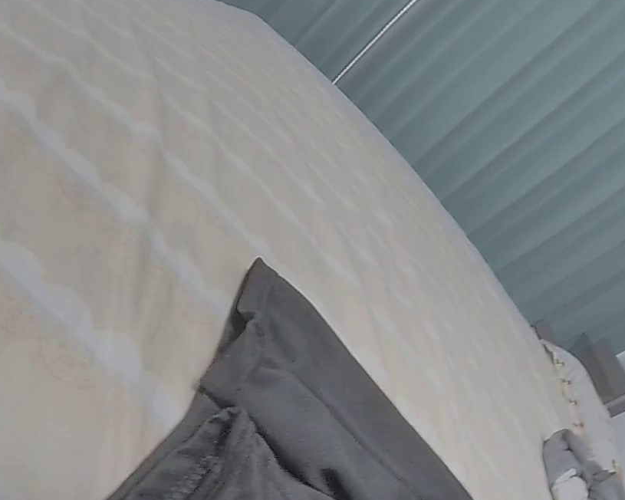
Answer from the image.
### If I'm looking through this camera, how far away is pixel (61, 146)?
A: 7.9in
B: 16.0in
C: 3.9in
A

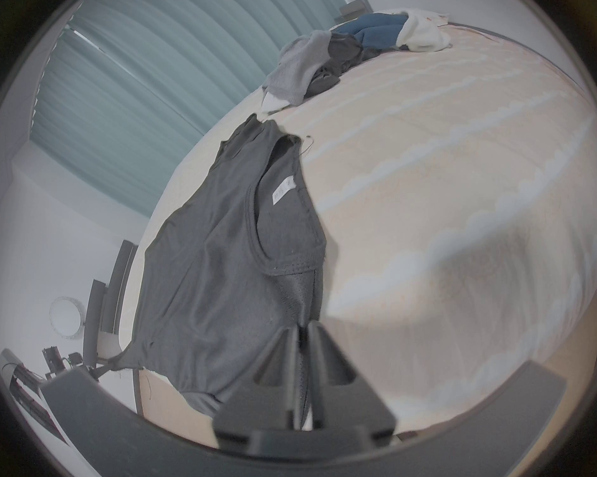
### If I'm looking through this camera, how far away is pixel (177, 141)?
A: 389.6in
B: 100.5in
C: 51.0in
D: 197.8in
C

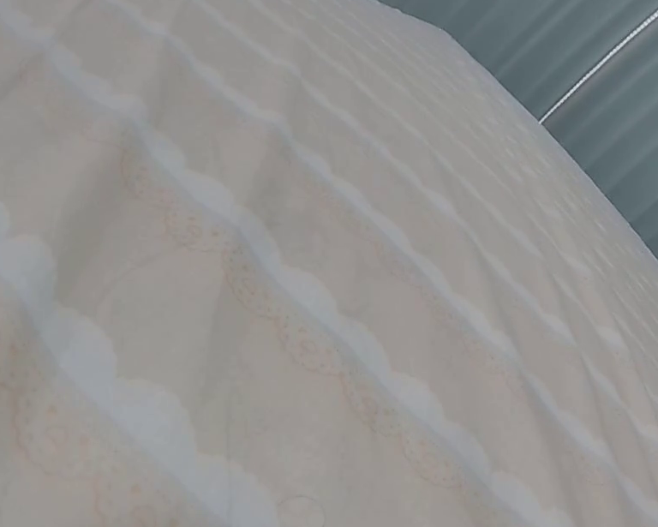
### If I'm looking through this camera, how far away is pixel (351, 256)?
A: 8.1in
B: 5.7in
A

